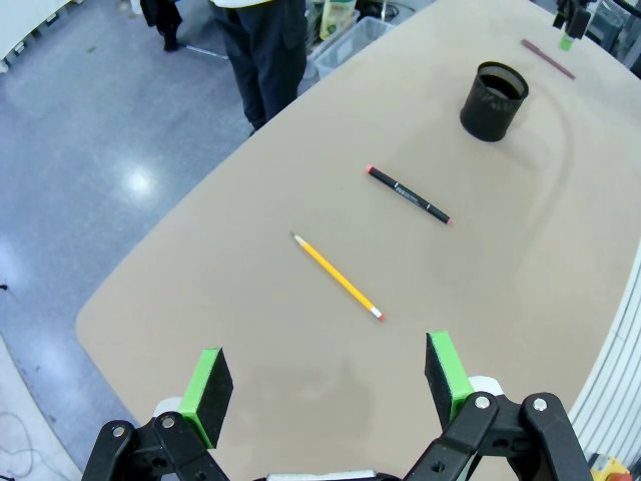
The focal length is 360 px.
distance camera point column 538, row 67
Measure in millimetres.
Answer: 584 mm
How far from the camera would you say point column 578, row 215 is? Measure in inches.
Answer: 18.4 in
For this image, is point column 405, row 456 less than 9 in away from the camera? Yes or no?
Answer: no
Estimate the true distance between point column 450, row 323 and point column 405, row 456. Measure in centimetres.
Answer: 17.1 cm
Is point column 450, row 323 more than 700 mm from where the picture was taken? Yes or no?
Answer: no
